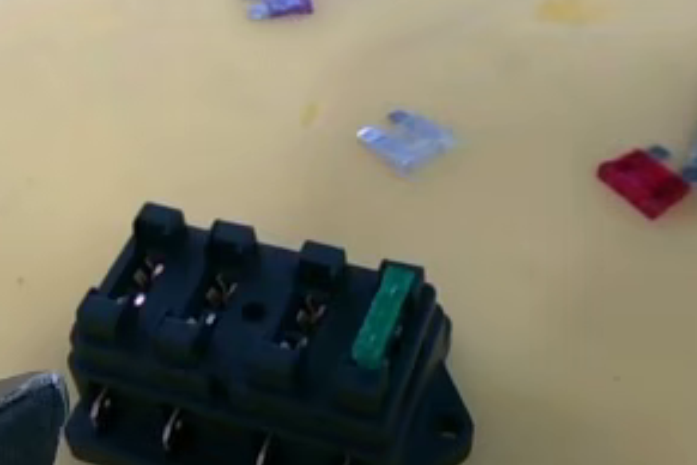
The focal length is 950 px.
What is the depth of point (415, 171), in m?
0.23
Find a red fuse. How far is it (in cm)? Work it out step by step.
Pixel: (638, 176)
Opposite edges: (617, 159), (673, 204)
Size in pixels = sqrt((673 - 617)**2 + (204 - 159)**2) = 72 px
Real size ~ 1.7 cm
Depth = focal length * real size / size in pixels = 950 * 1.7 / 72 = 22.4 cm
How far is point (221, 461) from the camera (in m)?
0.17
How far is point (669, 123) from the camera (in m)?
0.24
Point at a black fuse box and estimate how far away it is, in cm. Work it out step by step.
Pixel: (264, 379)
Opposite edges: (73, 328), (472, 428)
Size in pixels = sqrt((472 - 73)**2 + (428 - 328)**2) = 411 px
Real size ~ 7.5 cm
Depth = focal length * real size / size in pixels = 950 * 7.5 / 411 = 17.3 cm
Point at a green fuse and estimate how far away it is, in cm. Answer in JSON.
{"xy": [382, 319], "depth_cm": 15.6}
